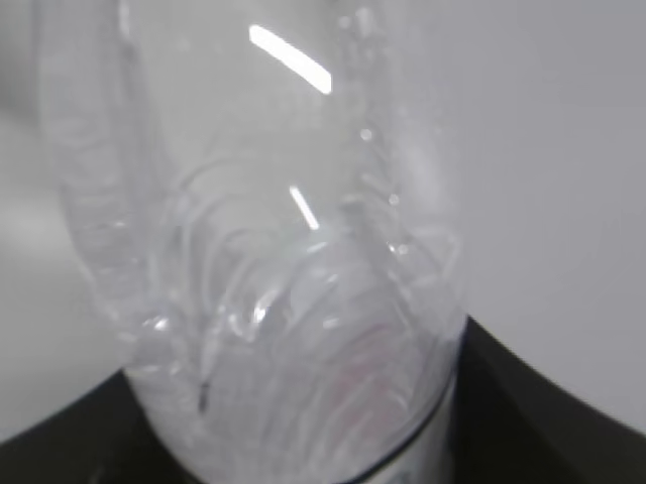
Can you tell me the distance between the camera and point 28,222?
221mm

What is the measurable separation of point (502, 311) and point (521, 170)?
83 millimetres

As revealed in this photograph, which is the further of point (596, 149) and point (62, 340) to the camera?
point (596, 149)

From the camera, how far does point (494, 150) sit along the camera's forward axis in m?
0.297

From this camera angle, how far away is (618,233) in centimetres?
26.9

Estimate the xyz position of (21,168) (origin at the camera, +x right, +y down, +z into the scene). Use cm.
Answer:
(-13.2, -2.4, 21.8)

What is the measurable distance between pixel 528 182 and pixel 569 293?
2.64 inches

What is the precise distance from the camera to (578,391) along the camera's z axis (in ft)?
0.883

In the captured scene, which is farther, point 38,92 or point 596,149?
point 596,149

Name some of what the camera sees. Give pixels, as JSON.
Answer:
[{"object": "bottle", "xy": [293, 303]}]

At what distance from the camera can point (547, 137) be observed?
0.288 meters

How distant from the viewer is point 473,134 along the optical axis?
30.1 centimetres

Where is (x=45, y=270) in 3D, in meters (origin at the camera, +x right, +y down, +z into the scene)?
(-0.128, 0.022, 0.228)

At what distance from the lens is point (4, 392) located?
212mm

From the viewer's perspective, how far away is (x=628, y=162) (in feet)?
0.883

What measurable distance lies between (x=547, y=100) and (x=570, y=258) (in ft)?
0.302

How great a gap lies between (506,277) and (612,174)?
0.261ft
